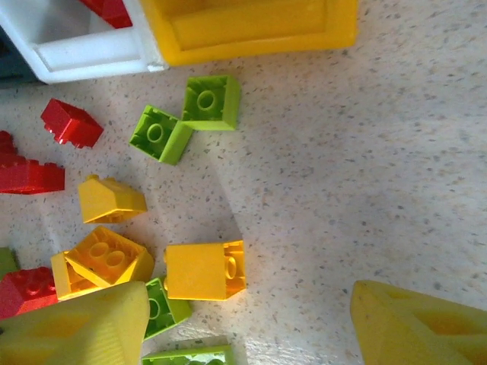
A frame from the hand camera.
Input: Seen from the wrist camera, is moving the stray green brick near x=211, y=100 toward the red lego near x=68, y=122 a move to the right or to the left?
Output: left
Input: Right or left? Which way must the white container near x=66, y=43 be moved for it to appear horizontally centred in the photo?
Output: right
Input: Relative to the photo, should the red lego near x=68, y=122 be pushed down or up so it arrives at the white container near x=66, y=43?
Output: up
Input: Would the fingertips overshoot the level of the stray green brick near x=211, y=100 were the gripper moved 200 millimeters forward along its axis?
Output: yes
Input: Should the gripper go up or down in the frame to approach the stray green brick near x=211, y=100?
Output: up
